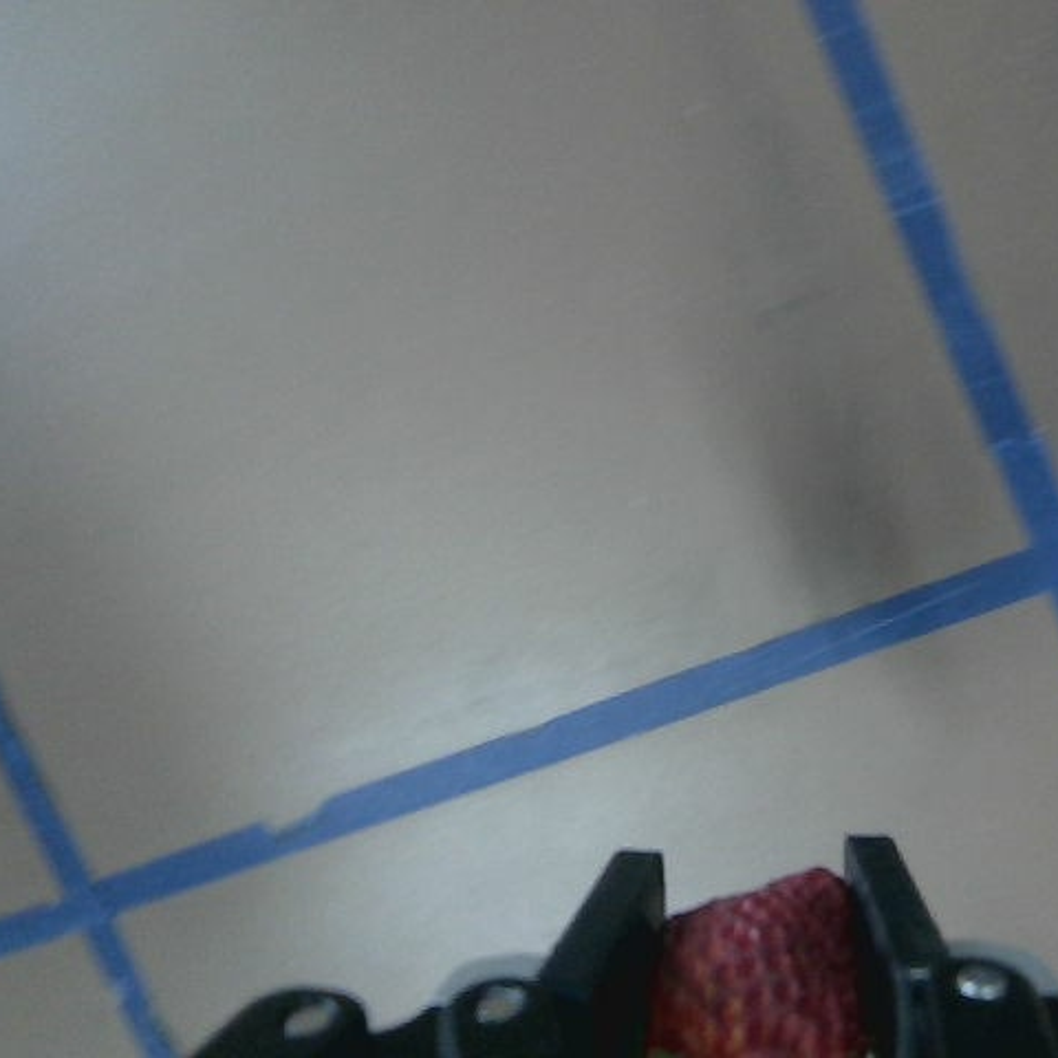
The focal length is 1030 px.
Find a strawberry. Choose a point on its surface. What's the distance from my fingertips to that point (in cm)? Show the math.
Where the fingertips would meet: at (744, 901), depth ~ 16.0 cm
Strawberry: at (759, 968), depth ~ 12.8 cm
Forward = object depth - fingertip depth = 12.8 - 16.0 = -3.2 cm
Right of the fingertips ~ -0.1 cm
Down from the fingertips ~ -0.3 cm
Straight-line distance = sqrt(forward**2 + right**2 + down**2) = sqrt((-3.2)**2 + (-0.1)**2 + (-0.3)**2) = 3.2 cm
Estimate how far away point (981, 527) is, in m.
0.209
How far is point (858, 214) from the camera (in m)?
0.203
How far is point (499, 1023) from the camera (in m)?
0.109
